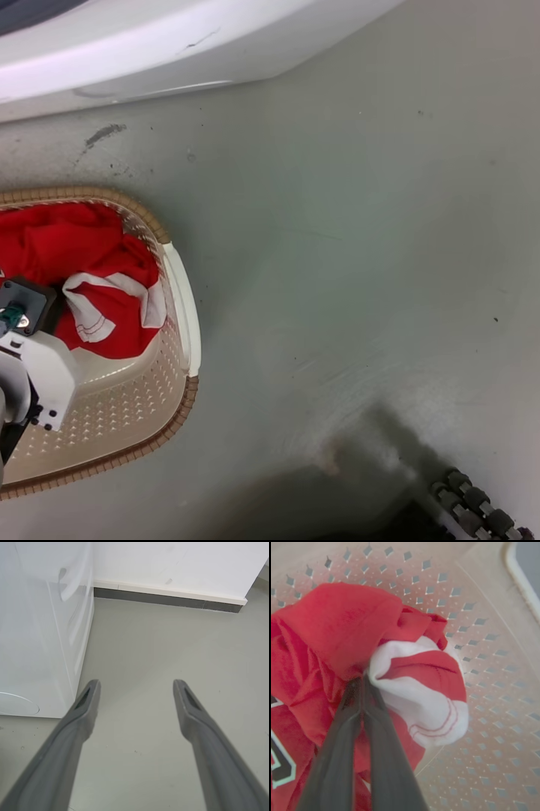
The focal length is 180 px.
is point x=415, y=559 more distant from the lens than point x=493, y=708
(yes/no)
No.

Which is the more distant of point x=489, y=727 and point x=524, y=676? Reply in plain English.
Point x=489, y=727, by depth.

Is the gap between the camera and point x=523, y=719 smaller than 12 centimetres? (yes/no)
No.

